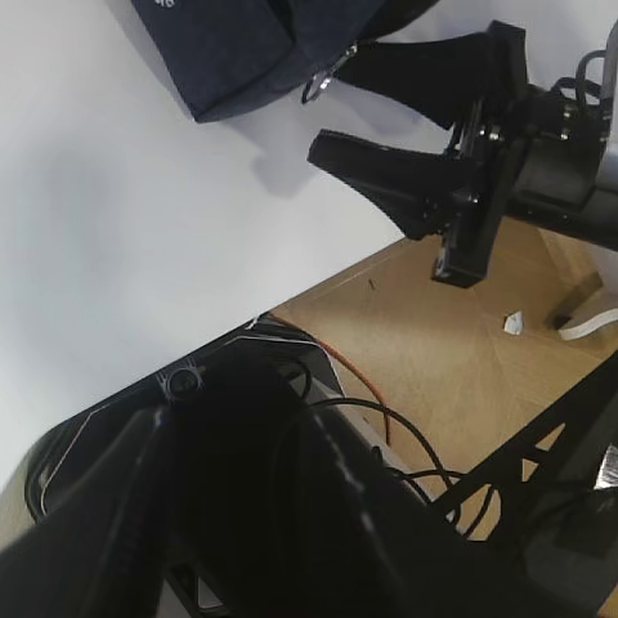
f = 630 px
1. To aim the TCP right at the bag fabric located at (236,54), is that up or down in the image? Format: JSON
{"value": "up"}
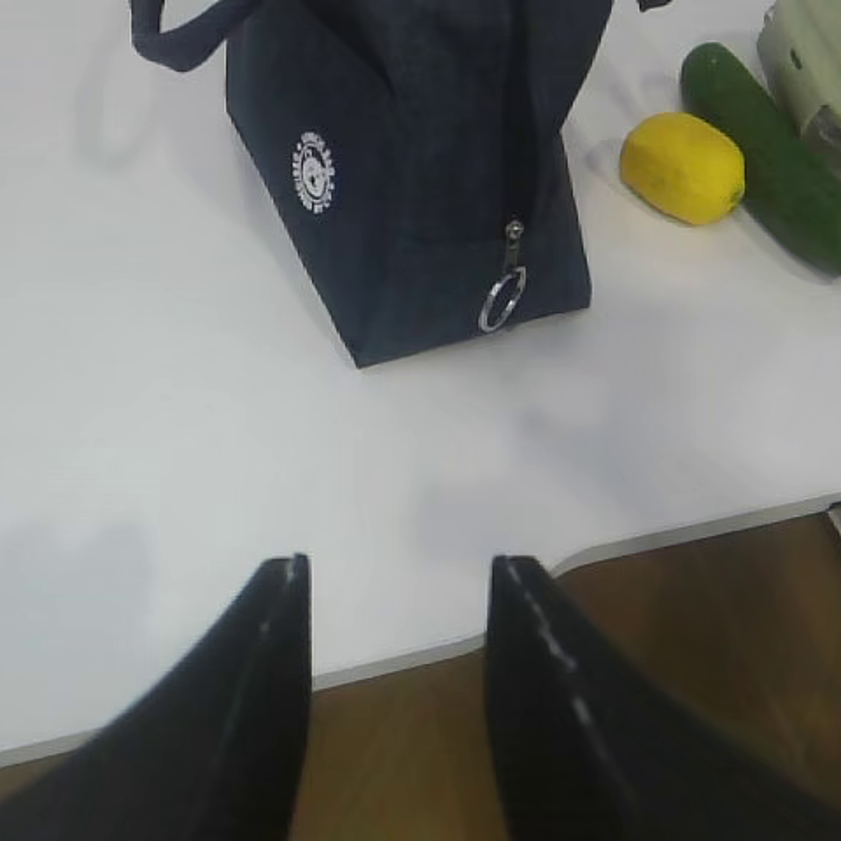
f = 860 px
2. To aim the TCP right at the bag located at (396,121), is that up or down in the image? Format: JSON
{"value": "up"}
